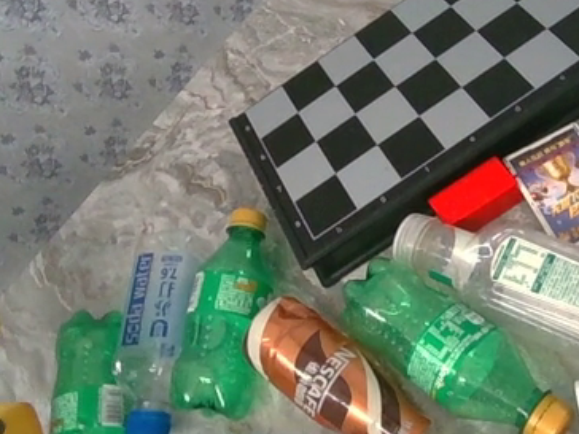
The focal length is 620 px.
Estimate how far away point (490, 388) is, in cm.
36.1
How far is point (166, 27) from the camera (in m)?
0.704
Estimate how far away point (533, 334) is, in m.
0.379
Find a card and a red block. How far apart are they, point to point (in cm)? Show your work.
Card: pixel (573, 182), depth ≈ 43.6 cm
Red block: pixel (473, 193), depth ≈ 44.9 cm
Gap across the image ≈ 6.9 cm
Depth gap = 44.9 − 43.6 = 1.3 cm
Distance = √(gap across the image² + depth gap²) = √(6.9² + 1.3²) = 7.0 cm
